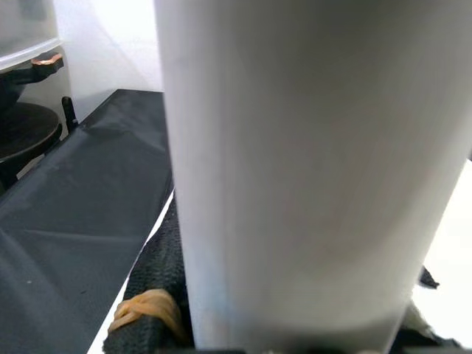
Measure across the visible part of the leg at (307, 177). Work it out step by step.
Actual size ≈ 5.3 cm
Endpoints: (173, 177), (459, 177)
Apparent size = 459 - 173 = 286 px
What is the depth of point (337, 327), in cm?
6.0
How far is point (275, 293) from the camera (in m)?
0.06
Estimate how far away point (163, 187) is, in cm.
38.2
